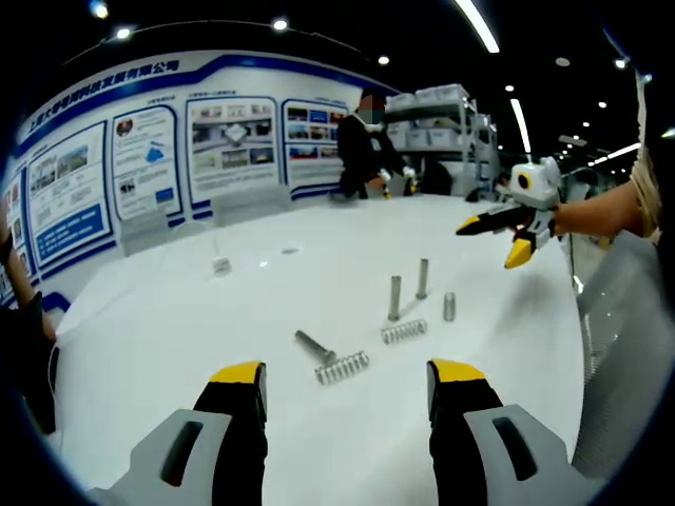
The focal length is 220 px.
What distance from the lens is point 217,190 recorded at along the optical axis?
177.0 centimetres

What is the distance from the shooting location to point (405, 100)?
2.205 metres

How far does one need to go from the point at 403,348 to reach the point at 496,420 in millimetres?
176

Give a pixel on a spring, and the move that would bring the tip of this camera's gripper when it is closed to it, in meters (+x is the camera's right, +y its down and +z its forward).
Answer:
(344,368), offset (-0.002, 0.047, 0.081)

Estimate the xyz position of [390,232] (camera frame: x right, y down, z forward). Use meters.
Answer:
(0.140, -0.076, 0.641)

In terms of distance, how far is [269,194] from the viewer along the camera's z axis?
1089 millimetres

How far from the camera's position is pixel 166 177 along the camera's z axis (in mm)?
1394

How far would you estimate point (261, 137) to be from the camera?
1.883m

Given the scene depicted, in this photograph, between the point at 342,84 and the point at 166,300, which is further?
the point at 342,84

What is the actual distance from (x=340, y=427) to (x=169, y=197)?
2.116 m

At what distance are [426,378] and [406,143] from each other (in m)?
2.934

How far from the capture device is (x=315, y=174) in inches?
95.51

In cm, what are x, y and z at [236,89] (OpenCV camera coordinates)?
(-102.8, -164.7, 152.8)

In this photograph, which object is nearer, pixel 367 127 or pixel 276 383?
pixel 276 383

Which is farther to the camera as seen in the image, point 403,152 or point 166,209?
point 403,152

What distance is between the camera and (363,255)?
48.0 centimetres

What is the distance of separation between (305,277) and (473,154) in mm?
3157

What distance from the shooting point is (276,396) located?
167 mm
